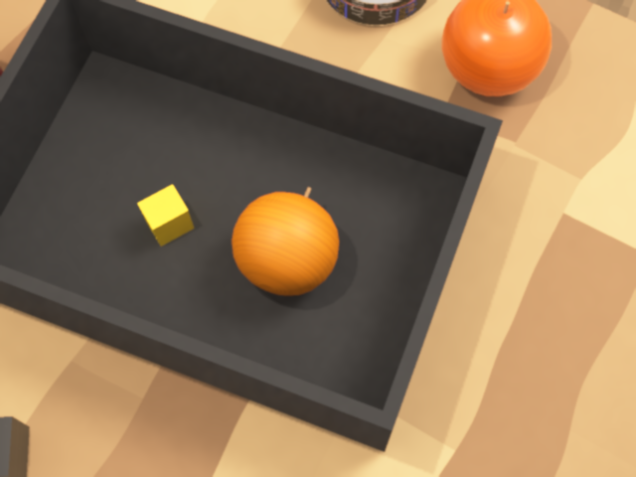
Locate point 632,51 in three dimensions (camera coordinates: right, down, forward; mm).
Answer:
(225, -134, 668)

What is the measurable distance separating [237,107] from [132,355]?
0.186 metres

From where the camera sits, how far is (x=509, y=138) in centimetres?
64.3

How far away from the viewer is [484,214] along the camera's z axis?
623mm

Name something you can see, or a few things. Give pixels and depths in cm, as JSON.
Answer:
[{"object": "block", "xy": [166, 215], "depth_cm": 58.9}]

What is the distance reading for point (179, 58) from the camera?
629 mm

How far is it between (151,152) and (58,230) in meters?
0.082

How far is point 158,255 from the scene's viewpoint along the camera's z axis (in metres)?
0.611

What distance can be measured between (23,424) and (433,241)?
0.281 m

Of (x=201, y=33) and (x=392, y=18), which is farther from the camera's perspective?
(x=392, y=18)

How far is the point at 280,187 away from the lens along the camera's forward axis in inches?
24.74

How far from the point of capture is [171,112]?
0.650m

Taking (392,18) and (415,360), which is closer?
(415,360)

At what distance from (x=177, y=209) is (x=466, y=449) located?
0.764 feet

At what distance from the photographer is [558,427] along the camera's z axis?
57.0 cm

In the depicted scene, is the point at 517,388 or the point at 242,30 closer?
the point at 517,388

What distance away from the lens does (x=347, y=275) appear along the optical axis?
60.5cm

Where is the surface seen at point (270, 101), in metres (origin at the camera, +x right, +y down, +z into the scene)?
(-0.032, -0.093, 0.637)
